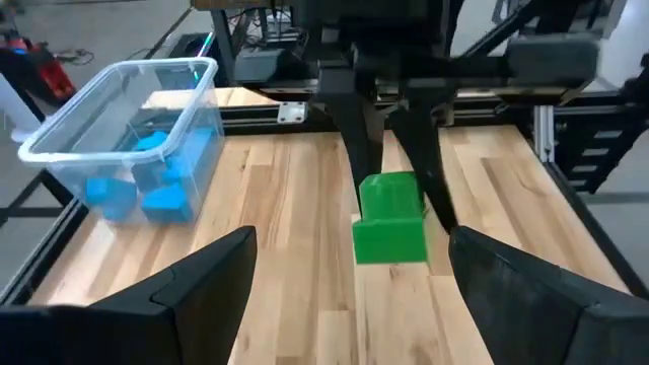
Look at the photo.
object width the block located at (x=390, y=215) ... 1.2in
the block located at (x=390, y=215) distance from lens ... 5.8in
